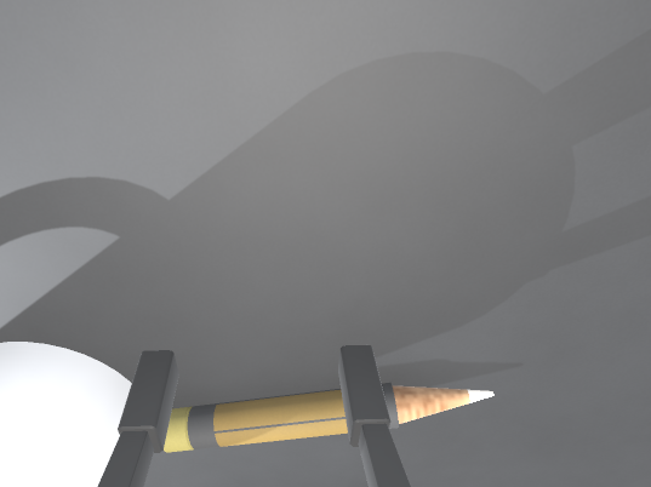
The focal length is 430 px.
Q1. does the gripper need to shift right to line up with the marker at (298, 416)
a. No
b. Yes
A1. b. Yes

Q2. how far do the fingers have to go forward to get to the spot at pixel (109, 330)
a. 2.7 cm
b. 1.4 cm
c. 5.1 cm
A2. b. 1.4 cm

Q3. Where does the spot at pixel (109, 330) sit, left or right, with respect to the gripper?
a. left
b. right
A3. a. left

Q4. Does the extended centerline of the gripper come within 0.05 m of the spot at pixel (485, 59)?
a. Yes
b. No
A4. b. No

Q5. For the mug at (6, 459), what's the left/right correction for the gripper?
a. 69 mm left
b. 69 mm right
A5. a. 69 mm left

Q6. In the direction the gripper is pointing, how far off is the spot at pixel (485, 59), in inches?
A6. 0.4 in

